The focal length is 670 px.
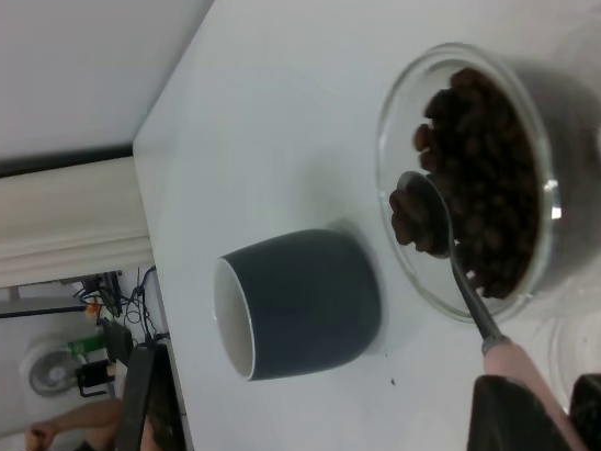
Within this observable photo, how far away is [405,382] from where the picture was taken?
41.1 centimetres

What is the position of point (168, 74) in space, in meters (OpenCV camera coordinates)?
(-0.152, -0.174, 0.771)

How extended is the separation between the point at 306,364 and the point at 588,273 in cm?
19.0

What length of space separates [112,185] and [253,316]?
727 millimetres

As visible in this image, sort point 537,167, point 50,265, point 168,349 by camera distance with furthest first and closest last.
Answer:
point 168,349
point 50,265
point 537,167

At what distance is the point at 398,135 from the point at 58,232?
782 millimetres

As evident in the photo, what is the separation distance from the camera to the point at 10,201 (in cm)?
100.2

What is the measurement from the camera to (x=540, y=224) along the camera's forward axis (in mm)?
199

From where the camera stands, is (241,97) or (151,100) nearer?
(241,97)

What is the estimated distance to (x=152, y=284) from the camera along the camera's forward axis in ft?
4.929

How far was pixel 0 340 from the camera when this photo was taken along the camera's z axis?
252.0cm

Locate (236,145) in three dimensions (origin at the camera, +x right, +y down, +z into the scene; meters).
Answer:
(-0.058, -0.073, 0.606)

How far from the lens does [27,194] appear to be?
1.009 m

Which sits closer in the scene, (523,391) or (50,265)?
(523,391)

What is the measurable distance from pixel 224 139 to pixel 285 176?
5.40 inches

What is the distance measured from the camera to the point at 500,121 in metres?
0.207

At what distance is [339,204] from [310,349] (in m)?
0.104

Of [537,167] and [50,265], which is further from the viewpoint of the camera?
[50,265]

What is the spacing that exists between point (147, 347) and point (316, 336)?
1213mm

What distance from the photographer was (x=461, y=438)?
36.7 centimetres

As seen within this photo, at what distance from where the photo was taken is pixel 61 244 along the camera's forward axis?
102.6cm

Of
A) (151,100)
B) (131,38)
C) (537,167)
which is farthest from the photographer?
(151,100)

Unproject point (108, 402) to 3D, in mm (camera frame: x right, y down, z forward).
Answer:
(-629, 578, 2161)
